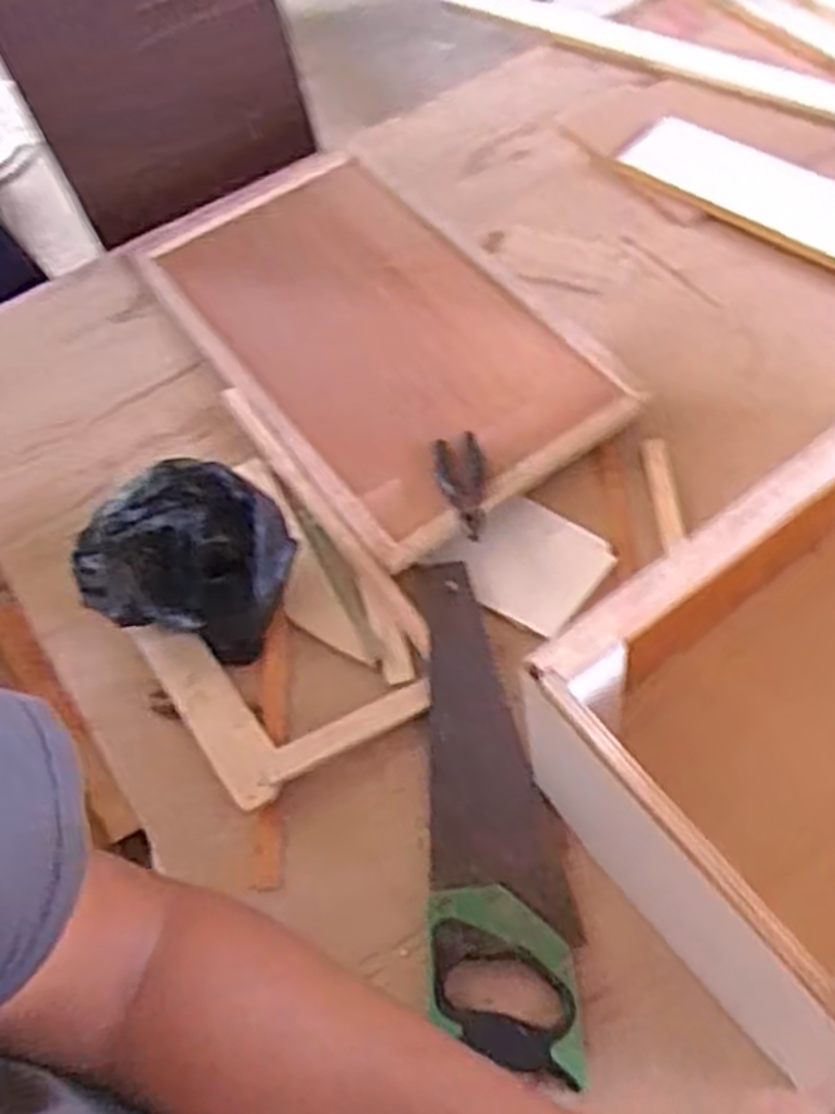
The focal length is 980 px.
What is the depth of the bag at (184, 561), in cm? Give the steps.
Opposite edges: (78, 533), (280, 605)
Actual size ≈ 19.9 cm
Apparent size = sqrt((280 - 78)^2 + (605 - 533)^2) = 214 px
Distance from the camera = focal length * actual size / apparent size = 980 * 19.9 / 214 = 91.1 cm
